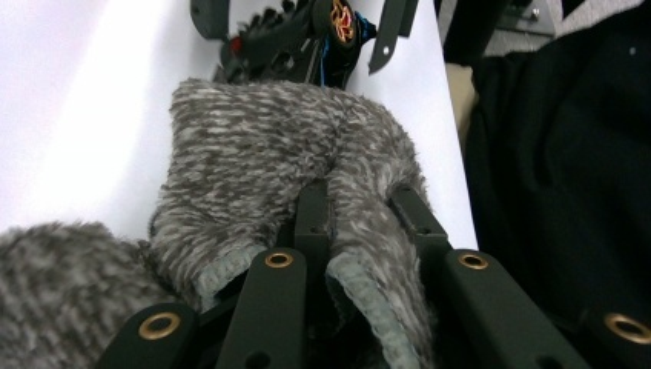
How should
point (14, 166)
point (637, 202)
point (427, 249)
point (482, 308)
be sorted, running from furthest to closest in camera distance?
1. point (637, 202)
2. point (14, 166)
3. point (427, 249)
4. point (482, 308)

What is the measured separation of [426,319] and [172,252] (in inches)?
2.59

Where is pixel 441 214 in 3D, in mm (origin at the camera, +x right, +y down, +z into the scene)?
(60, 15, 172)

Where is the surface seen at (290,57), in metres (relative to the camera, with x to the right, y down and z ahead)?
(-0.015, -0.055, 0.143)

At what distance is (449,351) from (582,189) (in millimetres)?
230

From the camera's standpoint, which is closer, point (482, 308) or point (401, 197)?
point (482, 308)

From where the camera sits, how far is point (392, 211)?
0.091 m

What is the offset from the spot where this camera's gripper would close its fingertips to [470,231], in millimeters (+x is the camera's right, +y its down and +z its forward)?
(65, 17, 57)

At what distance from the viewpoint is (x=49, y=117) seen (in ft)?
0.542

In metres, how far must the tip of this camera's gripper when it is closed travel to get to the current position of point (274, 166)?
0.031

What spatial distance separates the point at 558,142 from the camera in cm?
25.3

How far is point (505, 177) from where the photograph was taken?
257mm

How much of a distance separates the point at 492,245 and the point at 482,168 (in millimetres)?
62

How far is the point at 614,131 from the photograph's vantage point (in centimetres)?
24.1

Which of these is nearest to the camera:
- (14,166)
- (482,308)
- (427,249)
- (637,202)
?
(482,308)

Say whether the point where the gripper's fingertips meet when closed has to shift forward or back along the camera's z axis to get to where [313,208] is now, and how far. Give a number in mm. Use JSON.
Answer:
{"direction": "back", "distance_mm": 28}

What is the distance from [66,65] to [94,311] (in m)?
0.157

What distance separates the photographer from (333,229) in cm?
7.9

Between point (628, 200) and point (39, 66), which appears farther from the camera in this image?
point (628, 200)

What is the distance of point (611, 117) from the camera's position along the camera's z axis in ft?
0.804

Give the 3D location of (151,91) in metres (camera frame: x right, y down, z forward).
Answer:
(-0.094, -0.050, 0.178)

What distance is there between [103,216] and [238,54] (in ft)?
0.317

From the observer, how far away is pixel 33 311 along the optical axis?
0.268 feet

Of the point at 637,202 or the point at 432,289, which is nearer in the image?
the point at 432,289

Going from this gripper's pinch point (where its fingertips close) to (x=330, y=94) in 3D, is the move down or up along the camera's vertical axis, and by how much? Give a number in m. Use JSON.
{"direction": "up", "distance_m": 0.038}

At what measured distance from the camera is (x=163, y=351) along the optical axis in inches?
2.01

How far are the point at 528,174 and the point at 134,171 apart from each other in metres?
0.257
